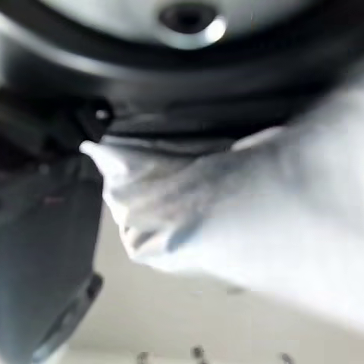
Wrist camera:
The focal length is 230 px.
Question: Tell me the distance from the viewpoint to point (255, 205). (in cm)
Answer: 7.8 centimetres.

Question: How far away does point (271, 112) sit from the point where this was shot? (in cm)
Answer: 7.1 centimetres.

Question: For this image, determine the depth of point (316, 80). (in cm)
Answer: 6.0 centimetres.

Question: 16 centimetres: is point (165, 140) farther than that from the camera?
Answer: No.

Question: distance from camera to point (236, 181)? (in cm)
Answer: 8.2 centimetres.

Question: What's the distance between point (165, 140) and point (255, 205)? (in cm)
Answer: 4.1 centimetres.

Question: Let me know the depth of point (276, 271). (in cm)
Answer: 7.7 centimetres.

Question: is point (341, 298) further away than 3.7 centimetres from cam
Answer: Yes.

